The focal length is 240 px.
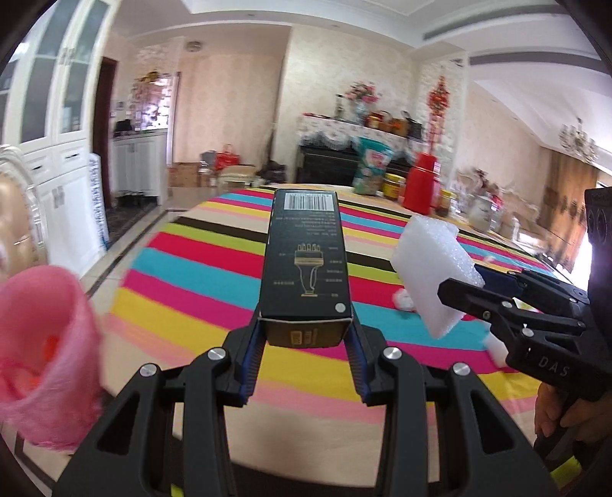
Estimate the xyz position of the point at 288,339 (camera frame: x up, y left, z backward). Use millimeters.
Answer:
(-40, 8, -98)

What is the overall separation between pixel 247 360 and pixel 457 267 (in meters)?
0.14

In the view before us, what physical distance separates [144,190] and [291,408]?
10.879 feet

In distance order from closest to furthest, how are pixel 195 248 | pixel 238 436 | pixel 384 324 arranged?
pixel 238 436, pixel 384 324, pixel 195 248

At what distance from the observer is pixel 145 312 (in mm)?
217

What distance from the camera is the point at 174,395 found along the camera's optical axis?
0.06m

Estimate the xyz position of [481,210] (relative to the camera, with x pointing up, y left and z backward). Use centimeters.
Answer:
(15.4, -69.6, -73.6)

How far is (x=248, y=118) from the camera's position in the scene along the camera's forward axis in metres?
3.38

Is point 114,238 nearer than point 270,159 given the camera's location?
Yes

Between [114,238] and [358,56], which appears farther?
[358,56]

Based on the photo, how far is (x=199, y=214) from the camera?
0.50 meters

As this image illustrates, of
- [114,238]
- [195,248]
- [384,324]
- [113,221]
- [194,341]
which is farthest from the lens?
[113,221]

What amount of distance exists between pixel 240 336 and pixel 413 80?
11.308ft

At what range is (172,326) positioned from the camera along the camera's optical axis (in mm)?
211

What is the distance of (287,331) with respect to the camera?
0.299ft

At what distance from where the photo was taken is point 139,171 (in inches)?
94.22

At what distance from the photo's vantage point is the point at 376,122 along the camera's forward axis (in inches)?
90.17

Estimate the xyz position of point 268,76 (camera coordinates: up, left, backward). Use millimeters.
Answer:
(2809, 602, -3062)

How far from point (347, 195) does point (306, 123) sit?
1722mm

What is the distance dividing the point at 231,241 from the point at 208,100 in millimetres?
3994

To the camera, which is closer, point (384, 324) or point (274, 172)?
point (384, 324)

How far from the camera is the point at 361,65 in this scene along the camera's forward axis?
2167mm

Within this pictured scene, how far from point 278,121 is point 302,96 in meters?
0.42
